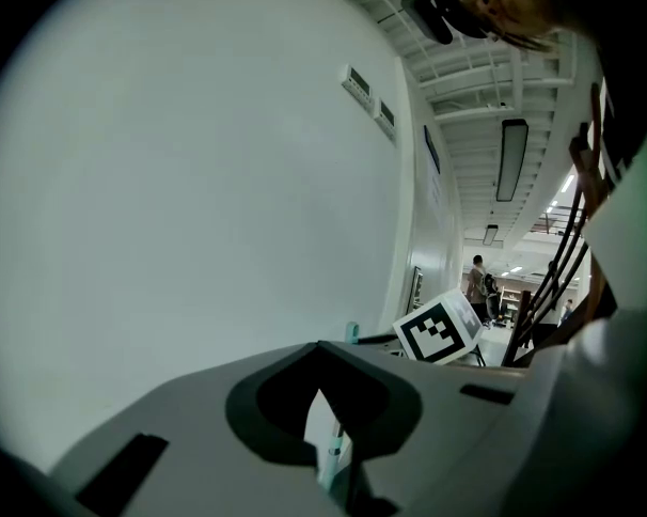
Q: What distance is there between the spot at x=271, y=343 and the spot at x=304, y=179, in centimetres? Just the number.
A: 20.6
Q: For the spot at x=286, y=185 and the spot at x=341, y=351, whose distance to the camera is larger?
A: spot at x=286, y=185
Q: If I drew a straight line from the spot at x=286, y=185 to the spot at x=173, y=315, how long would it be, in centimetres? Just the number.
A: 17.7
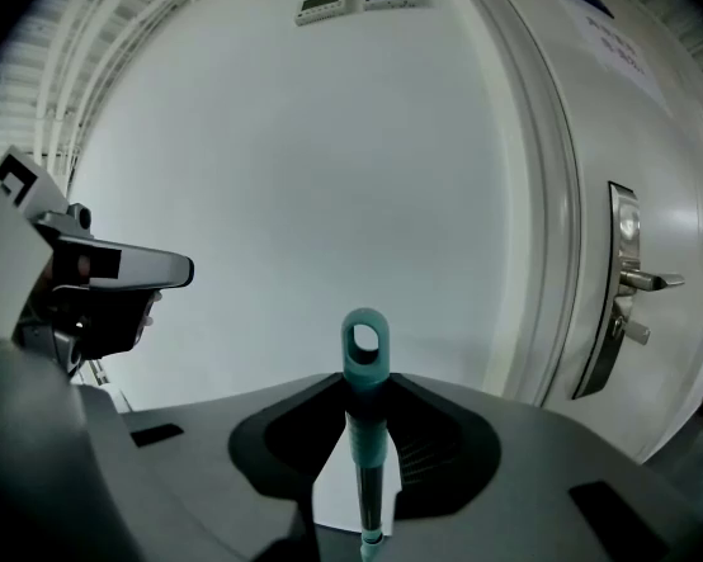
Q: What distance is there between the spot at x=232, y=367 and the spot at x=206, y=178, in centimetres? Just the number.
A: 32.5
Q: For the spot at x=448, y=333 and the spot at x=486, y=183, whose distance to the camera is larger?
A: spot at x=448, y=333
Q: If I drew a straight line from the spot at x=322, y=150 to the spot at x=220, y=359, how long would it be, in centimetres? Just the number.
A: 38.6
